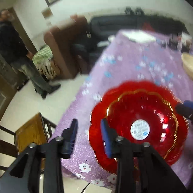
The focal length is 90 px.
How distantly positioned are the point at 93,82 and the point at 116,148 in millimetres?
222

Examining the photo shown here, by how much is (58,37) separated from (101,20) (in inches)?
31.50

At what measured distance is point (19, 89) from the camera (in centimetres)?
193.8

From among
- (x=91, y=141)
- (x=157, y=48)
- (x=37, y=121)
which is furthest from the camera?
(x=37, y=121)

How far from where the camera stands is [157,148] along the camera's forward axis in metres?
0.12

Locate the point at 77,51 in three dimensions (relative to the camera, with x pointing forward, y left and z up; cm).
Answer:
(119.7, 27.1, 65.4)

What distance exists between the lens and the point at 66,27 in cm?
98.4

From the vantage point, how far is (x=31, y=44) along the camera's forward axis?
2084mm

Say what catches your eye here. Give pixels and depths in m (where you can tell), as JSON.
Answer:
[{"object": "person", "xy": [12, 44]}, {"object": "wooden chair", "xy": [30, 133], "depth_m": 0.511}, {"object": "red see-through scalloped bowl", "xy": [125, 113]}, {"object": "purple flowered cloth", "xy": [123, 71], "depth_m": 0.281}, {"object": "wider red scalloped plate", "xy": [98, 150], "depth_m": 0.128}]

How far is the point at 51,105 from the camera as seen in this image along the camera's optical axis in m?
1.29

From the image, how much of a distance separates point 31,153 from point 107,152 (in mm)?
64

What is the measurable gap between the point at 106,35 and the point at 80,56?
1.871 feet

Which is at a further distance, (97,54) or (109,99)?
(97,54)

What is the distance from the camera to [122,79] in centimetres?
26.2

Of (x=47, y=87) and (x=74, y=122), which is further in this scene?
(x=47, y=87)

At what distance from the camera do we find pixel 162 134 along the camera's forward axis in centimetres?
13.8

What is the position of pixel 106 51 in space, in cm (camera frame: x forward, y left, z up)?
(37.9, -4.8, 20.4)

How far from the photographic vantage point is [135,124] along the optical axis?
0.563 ft
